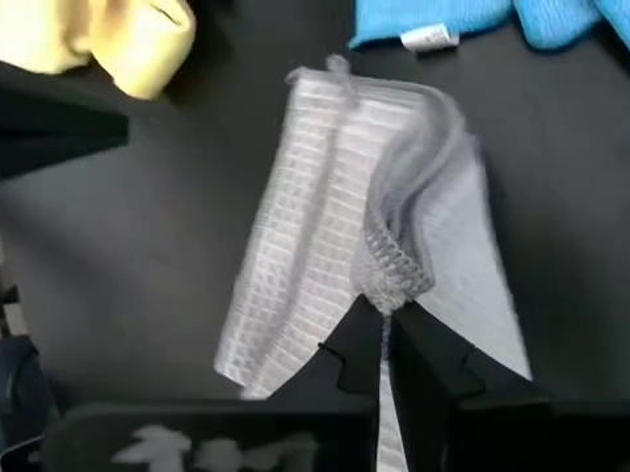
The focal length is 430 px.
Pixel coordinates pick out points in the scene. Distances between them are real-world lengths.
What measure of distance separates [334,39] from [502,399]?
22.3cm

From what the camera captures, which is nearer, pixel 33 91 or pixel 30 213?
pixel 33 91

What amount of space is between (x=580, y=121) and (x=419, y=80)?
0.08m

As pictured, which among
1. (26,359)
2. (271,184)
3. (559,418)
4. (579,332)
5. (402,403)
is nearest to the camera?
(559,418)

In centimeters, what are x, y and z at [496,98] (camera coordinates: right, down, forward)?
(8.6, -6.5, 19.5)

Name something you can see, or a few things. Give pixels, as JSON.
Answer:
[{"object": "grey towel", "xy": [381, 283]}]

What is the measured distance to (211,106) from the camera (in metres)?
0.28

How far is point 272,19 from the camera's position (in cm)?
25.4

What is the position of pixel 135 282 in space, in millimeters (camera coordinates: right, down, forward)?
(-125, 33, 305)

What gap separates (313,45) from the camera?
241mm

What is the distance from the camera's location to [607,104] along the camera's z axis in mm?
173

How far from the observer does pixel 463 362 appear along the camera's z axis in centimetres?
6.6

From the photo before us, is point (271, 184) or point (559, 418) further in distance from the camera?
point (271, 184)

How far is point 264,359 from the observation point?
240 mm

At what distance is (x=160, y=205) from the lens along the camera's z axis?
0.29 m

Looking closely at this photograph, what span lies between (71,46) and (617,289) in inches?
14.50

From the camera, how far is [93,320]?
324 mm

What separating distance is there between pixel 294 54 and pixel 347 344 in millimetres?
213
